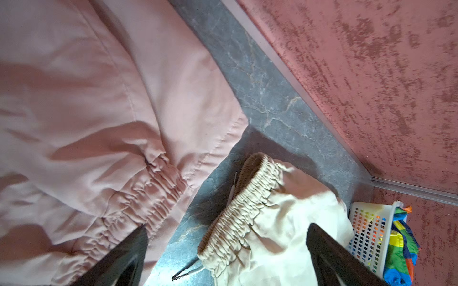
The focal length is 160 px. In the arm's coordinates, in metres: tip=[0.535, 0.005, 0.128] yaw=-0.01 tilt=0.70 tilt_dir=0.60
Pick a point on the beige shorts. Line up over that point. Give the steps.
Beige shorts: at (285, 223)
Where the gripper would land: (176, 187)
Gap right in the picture ≈ 0.146 m
Gap up in the picture ≈ -0.072 m
Picture right, in the arm's axes = (cos(yaw), sin(yaw)) = (cos(-0.01), sin(-0.01)) = (1.000, -0.010)
Picture up, in the arm's axes = (-sin(yaw), cos(yaw)) = (0.010, 1.000)
Move = gap right * picture right + gap up * picture up = 0.146 * (1.000, -0.010) + (-0.072) * (0.010, 1.000) = (0.145, -0.073) m
Target = tip + move = (0.535, 0.005) + (0.145, -0.073) = (0.680, -0.068) m
Distance to move = sqrt(0.145^2 + (-0.073)^2) = 0.162 m
Lined up before moving (within 0.02 m)? 0.162 >= 0.02, so no
